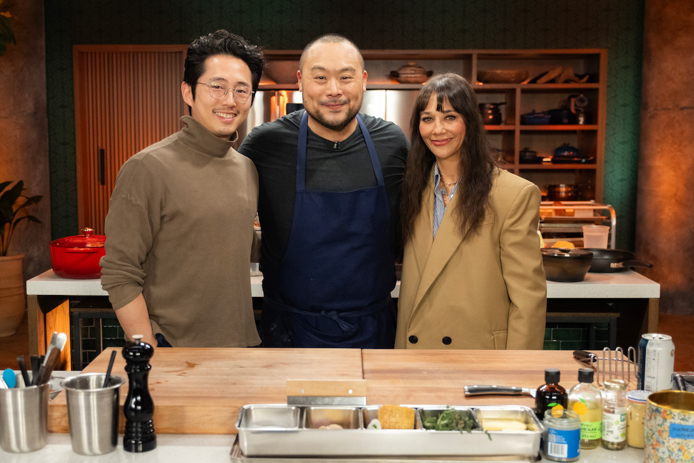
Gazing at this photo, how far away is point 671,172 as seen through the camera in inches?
244

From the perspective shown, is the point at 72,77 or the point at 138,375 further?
the point at 72,77

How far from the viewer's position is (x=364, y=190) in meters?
2.36

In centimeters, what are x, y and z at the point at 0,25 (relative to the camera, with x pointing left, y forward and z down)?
(280, 516, -167)

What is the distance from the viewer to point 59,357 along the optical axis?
1.38 m

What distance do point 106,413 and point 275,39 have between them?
19.3 ft

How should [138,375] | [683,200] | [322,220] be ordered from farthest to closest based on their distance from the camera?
[683,200]
[322,220]
[138,375]

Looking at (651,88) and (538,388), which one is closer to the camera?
(538,388)

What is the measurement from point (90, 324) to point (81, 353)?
150 mm

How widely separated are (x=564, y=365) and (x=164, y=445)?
1.06m

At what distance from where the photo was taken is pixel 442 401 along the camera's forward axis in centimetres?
150

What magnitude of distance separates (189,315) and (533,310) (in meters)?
1.15

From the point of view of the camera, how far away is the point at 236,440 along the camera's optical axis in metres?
1.36

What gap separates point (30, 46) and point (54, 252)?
144 inches

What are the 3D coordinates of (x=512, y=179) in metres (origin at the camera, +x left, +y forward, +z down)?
(-0.58, 2.26, -0.18)

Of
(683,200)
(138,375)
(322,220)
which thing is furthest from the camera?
(683,200)

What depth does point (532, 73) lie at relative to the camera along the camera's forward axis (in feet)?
22.1

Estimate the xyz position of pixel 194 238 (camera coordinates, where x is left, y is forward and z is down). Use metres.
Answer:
(0.48, 2.02, 0.02)

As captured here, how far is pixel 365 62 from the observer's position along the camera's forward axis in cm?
702

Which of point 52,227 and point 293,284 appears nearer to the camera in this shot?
point 293,284

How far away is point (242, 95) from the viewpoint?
2.14 metres

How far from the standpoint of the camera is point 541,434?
129 centimetres

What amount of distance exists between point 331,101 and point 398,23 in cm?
471
